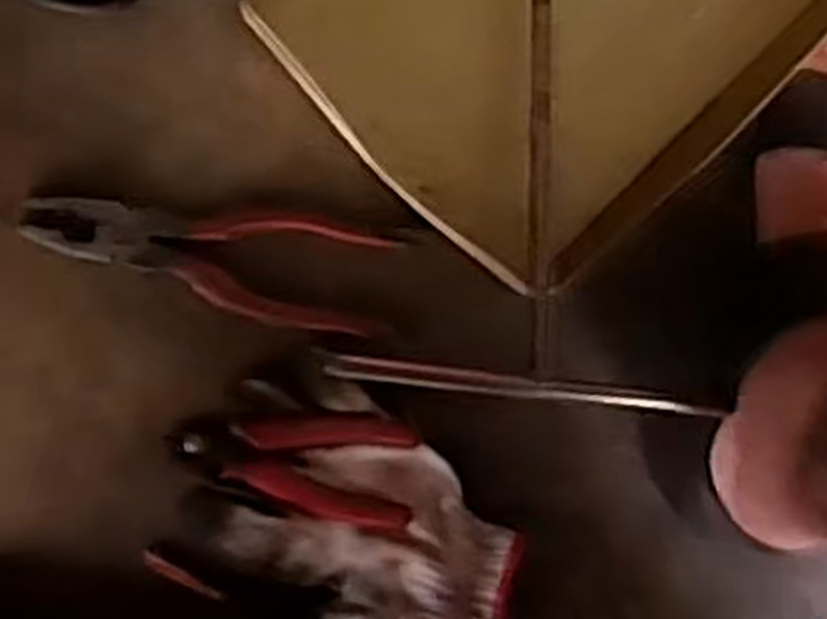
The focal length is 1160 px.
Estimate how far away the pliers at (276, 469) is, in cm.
56.6
